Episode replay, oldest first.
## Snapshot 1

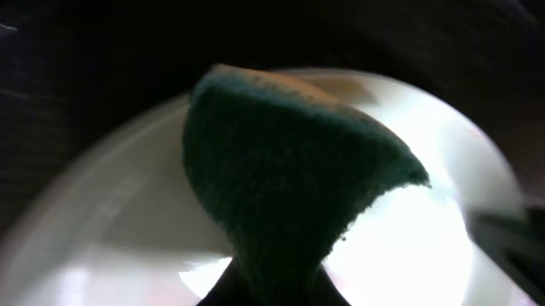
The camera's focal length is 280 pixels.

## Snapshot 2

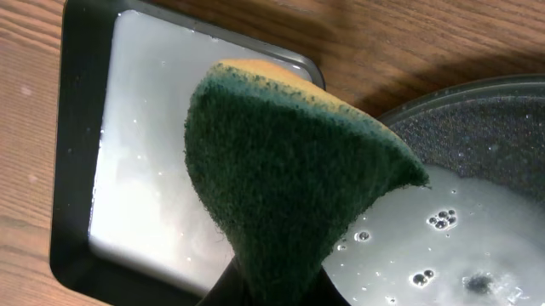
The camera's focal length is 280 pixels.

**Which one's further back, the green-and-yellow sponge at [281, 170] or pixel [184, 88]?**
Pixel [184, 88]

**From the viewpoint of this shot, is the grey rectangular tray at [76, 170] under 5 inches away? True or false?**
False

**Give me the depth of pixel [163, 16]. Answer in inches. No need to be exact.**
8 inches

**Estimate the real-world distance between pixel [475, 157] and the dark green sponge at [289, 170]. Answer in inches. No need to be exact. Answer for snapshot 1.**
4 inches

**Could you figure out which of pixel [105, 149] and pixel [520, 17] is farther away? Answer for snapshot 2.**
Pixel [105, 149]

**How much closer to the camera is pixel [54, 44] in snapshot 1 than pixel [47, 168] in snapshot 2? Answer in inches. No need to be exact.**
8 inches

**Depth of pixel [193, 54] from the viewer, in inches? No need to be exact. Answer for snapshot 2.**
9 inches

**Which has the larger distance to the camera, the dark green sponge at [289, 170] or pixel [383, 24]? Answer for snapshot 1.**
Pixel [383, 24]

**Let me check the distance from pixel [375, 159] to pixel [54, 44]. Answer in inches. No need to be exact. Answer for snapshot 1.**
3 inches

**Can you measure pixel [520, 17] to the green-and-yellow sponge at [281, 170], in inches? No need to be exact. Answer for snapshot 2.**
9 inches

